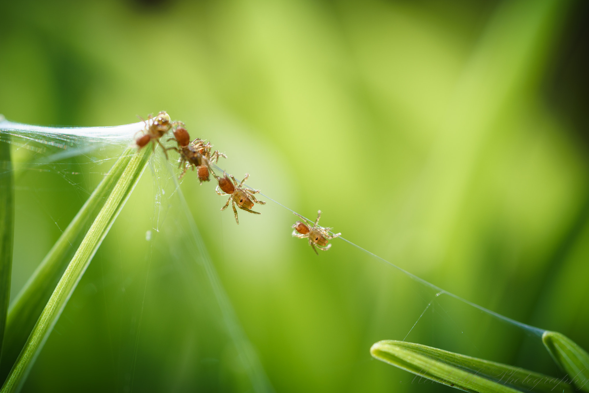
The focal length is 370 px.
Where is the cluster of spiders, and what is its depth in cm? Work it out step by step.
Location: (225, 182)
Opposite edges: (143, 122), (327, 247)
Span in the image = √((327 - 143)² + (247 - 122)²) = 222 px
Actual span ≈ 1.1 cm
Depth = focal length · actual span / span in the image = 370 · 1.1 / 222 = 1.8 cm
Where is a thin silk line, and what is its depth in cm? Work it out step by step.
Location: (419, 279)
Opposite edges: (214, 166), (541, 336)
Span in the image = √((541 - 214)² + (336 - 166)²) = 369 px
Actual span ≈ 1.7 cm
Depth = focal length · actual span / span in the image = 370 · 1.7 / 369 = 1.7 cm
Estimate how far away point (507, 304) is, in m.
0.02
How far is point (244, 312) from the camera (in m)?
0.02
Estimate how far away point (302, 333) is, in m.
0.02
